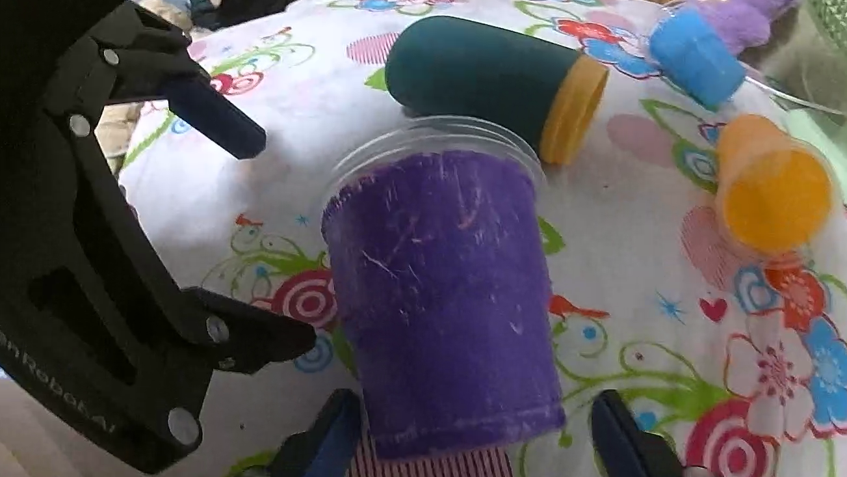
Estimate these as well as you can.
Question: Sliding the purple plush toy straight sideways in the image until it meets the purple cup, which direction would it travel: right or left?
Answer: left

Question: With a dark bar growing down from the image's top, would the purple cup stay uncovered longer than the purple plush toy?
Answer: yes

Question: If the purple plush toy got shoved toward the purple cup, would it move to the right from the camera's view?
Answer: no

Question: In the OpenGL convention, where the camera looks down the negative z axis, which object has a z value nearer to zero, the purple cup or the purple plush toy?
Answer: the purple cup

